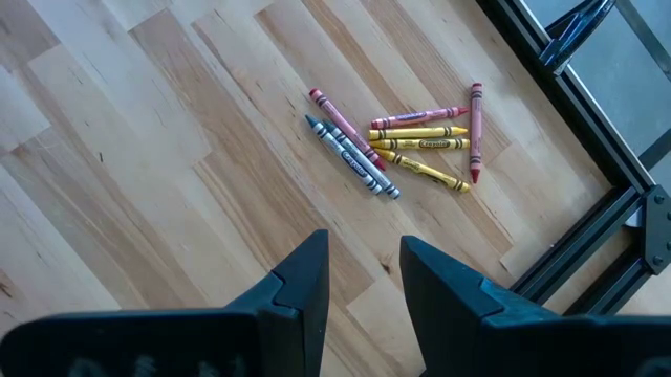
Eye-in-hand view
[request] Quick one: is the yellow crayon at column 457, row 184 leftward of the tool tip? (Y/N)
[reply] N
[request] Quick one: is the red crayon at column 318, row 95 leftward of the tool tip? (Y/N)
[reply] Y
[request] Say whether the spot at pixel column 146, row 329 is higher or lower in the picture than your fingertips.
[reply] lower
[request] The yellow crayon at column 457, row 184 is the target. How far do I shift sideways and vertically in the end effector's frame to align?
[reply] right by 92 mm, down by 47 mm
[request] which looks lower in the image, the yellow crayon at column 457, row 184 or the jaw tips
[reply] the jaw tips
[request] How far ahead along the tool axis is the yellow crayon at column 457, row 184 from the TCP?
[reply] roughly 189 mm
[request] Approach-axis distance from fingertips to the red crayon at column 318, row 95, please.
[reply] roughly 199 mm
